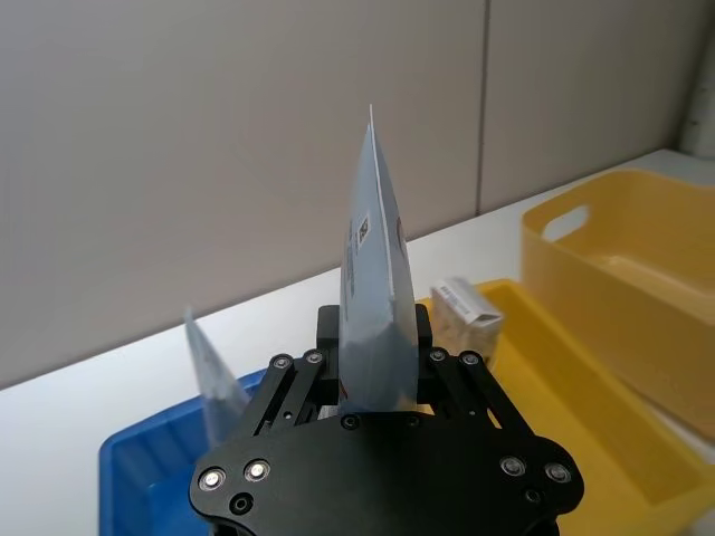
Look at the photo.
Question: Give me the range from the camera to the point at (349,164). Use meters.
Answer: Maybe 0.545 m.

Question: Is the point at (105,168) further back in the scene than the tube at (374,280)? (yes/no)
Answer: yes

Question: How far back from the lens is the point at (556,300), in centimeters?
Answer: That's 44.4 cm.

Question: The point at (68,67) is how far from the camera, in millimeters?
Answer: The camera is 360 mm from the point at (68,67).

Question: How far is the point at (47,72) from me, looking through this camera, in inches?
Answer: Its depth is about 13.9 in.

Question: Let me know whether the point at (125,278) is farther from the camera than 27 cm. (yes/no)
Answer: yes

